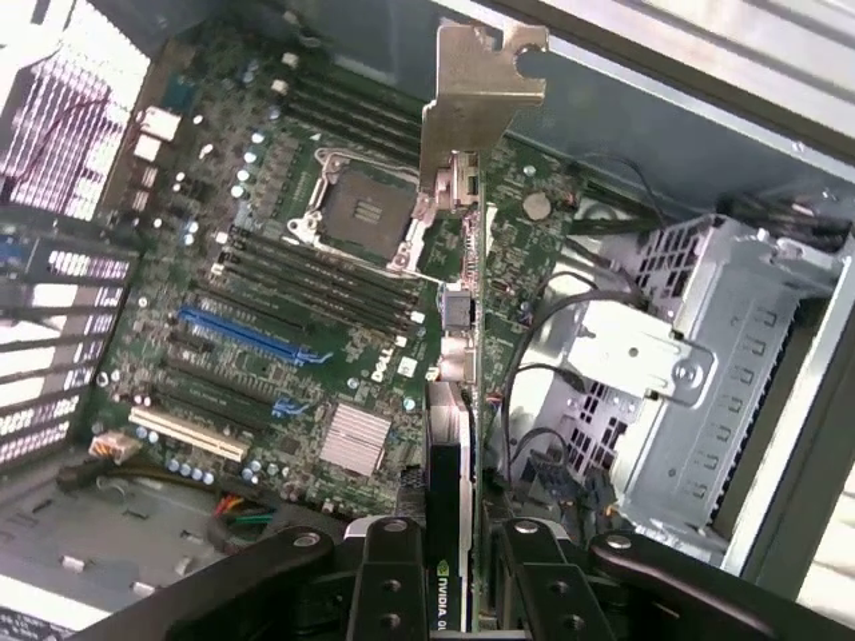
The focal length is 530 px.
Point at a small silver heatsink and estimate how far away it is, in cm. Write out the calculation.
Location: (354, 438)
Edge pixels: (345, 468), (366, 412)
Apparent size = sqrt((366 - 345)^2 + (468 - 412)^2) = 60 px
True size: about 4.4 cm
Distance from the camera = focal length * true size / apparent size = 530 * 4.4 / 60 = 38.9 cm
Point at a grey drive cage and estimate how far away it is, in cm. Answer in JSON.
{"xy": [694, 347], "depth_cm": 31.8}
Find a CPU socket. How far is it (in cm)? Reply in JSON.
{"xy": [362, 200], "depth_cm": 38.5}
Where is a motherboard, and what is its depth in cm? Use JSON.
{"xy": [267, 307], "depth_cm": 38.7}
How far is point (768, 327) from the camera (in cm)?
31.8
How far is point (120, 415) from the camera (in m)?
0.389
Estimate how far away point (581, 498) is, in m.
0.316
